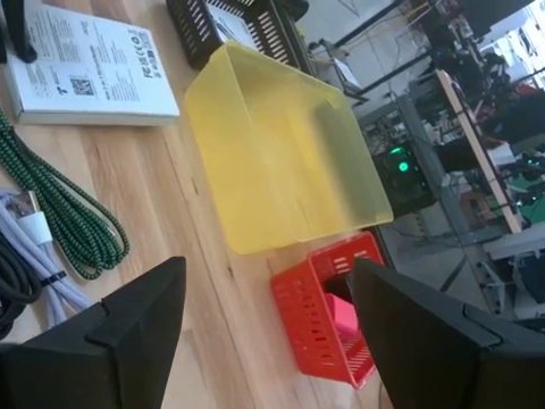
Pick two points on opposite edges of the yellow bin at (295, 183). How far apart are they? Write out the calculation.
Actual size ≈ 21.3 cm
Edges: (256, 52), (313, 238)
Size in the image = sqrt((313 - 256)^2 + (238 - 52)^2) = 195 px
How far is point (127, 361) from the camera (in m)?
0.064
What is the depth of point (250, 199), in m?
0.301
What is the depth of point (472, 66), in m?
2.582
